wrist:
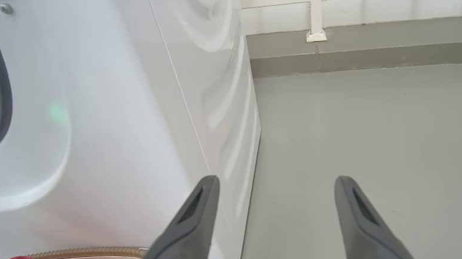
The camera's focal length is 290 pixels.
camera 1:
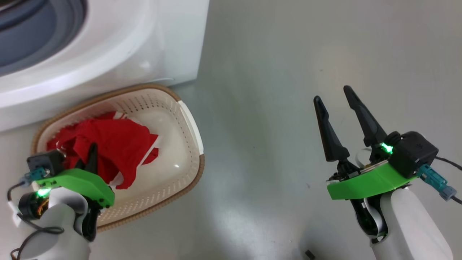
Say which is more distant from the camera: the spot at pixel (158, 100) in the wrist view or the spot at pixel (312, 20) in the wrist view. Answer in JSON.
{"answer": "spot at pixel (312, 20) in the wrist view"}

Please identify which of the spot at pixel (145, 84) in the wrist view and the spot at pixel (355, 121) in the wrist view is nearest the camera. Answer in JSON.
{"answer": "spot at pixel (145, 84) in the wrist view"}

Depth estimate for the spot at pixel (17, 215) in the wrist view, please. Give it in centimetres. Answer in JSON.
{"answer_cm": 37.0}

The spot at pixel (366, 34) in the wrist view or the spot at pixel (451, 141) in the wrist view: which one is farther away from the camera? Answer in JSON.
{"answer": "spot at pixel (366, 34) in the wrist view"}

